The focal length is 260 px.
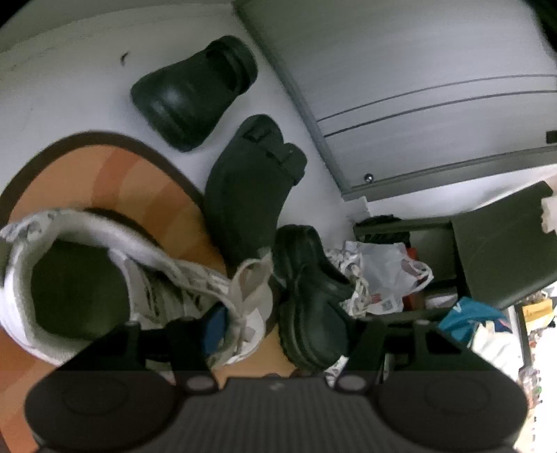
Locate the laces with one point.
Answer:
(234, 306)

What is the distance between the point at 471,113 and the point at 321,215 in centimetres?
55.5

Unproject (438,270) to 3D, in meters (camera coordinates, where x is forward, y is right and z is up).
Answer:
(0.987, 0.739, -0.123)

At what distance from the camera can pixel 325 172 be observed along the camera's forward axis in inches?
29.87

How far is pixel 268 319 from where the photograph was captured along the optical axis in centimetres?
37.8

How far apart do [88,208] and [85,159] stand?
0.158 ft

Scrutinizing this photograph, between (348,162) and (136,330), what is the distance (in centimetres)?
79.4

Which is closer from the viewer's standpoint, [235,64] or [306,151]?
[235,64]

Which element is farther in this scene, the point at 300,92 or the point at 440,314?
the point at 300,92

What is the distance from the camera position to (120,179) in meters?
0.211

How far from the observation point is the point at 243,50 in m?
0.248

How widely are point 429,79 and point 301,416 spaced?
763 millimetres

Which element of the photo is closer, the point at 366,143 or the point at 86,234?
the point at 86,234

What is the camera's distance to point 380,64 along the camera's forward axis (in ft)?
1.658

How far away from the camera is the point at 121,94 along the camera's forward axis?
0.212m

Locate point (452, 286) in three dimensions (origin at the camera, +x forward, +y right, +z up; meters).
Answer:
(1.004, 0.853, -0.209)

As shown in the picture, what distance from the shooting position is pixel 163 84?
0.647 ft

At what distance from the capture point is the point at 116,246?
0.129m
